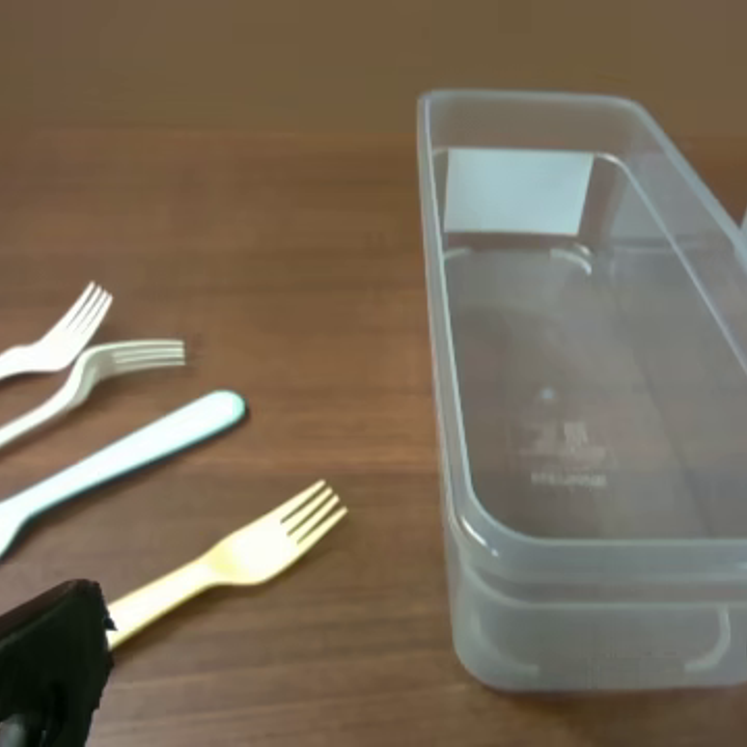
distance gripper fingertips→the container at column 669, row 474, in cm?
24.2 cm
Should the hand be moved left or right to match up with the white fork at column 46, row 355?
Left
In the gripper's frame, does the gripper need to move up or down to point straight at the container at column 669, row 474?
Down
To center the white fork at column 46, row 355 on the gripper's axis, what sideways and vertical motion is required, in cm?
Left by 19.7 cm, then down by 6.8 cm
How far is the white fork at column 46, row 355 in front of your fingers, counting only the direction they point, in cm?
23.8 cm
